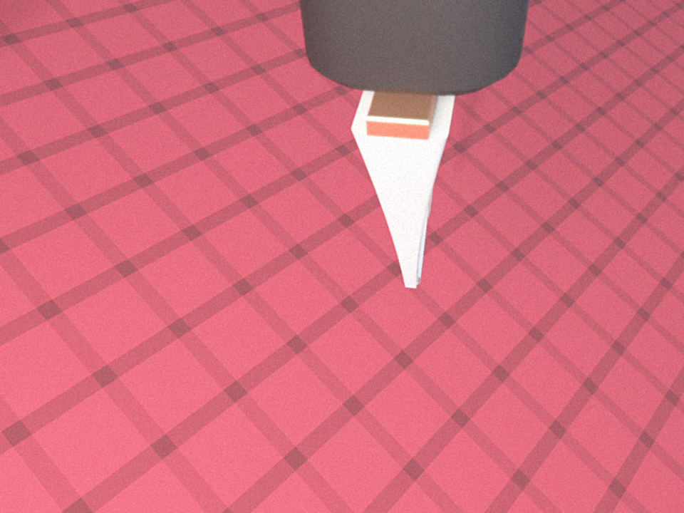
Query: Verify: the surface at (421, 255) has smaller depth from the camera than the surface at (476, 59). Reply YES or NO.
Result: NO
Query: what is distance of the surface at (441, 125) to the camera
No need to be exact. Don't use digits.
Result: one hundred seventy-three millimetres
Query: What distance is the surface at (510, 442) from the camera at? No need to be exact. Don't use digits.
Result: three hundred seventy-one millimetres
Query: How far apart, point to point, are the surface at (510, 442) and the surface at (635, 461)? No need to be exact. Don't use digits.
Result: eighty-three millimetres
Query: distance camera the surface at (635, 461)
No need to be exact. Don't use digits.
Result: three hundred ninety-two millimetres
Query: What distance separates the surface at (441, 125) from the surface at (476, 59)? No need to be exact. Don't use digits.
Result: twenty millimetres
